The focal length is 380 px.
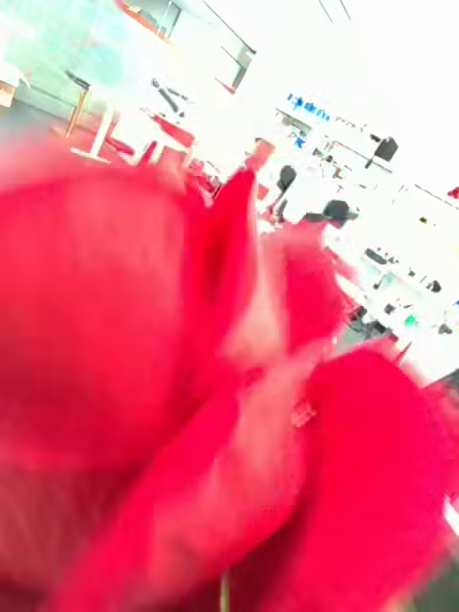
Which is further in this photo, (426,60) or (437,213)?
(437,213)

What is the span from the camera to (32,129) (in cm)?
395.6

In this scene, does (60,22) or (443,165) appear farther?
(443,165)

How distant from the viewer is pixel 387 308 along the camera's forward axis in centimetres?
270.3

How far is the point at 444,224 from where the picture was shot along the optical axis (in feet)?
15.313

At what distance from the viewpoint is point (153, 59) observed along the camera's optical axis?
13.710 feet

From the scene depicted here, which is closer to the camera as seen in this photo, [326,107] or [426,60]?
[426,60]

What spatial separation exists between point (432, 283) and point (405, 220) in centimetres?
91.0

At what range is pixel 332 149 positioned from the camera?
478.1 cm

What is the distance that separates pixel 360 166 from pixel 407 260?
4.611ft

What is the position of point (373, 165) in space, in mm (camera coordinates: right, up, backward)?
(1858, 1791, -4749)

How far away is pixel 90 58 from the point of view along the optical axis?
3.930 meters

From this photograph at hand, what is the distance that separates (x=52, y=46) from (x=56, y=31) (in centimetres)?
14.6

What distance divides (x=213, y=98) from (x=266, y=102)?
880 mm

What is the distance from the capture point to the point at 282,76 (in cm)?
476.1

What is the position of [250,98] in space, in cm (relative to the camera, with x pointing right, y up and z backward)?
(29.8, 273.6, -491.0)

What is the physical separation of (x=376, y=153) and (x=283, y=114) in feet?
4.198

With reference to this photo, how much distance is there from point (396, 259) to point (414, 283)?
15.82 inches

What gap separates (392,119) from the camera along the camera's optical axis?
14.569ft

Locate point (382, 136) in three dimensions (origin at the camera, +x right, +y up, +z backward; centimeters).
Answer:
(190.0, 208.2, -454.8)

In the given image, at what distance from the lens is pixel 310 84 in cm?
465.5
